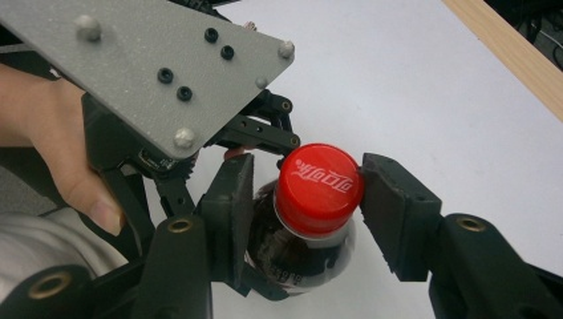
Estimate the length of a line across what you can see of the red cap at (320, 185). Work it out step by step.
True size ≈ 3.7 cm
Opposite edges: (304, 235), (333, 146)
Size in the image = √((333 − 304)² + (235 − 146)²) = 94 px
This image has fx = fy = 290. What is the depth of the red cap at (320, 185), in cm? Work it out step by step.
Depth = focal length × true size / size in the image = 290 × 3.7 / 94 = 11.4 cm
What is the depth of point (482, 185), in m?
0.313
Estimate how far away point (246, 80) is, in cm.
10.1
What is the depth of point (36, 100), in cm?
15.8
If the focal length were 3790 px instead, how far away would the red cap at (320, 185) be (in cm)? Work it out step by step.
Depth = focal length × true size / size in the image = 3790 × 3.7 / 94 = 149.2 cm
